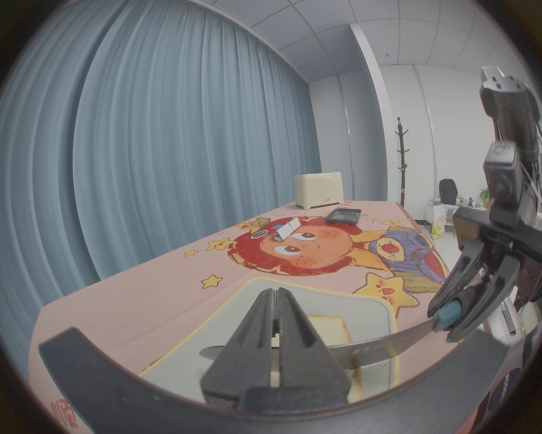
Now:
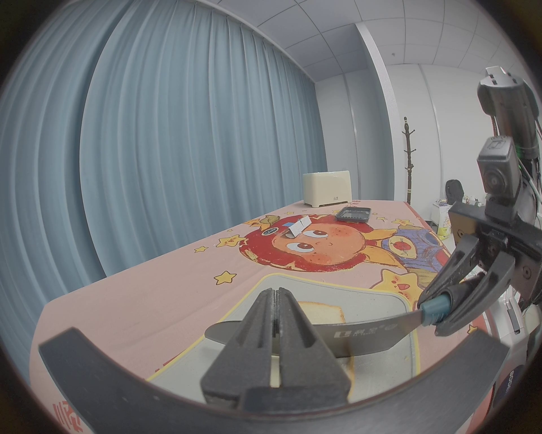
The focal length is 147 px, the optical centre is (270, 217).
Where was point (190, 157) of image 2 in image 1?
[182, 160]
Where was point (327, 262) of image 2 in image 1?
[312, 266]
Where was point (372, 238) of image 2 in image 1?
[360, 241]
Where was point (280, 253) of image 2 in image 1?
[267, 257]
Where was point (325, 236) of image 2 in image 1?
[313, 239]
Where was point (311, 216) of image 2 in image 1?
[301, 218]
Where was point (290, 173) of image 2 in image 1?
[284, 174]
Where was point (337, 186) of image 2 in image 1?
[328, 187]
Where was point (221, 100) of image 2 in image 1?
[214, 102]
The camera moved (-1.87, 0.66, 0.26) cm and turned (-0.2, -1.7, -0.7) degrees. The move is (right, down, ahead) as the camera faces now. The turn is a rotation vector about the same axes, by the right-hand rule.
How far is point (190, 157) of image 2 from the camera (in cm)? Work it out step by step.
Match in image 1: (182, 160)
Lens distortion: too large to triangulate
Estimated depth ≈ 74.3 cm
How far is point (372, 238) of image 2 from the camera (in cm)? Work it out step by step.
Match in image 1: (360, 241)
Lens distortion: too large to triangulate
Estimated depth ≈ 28.8 cm
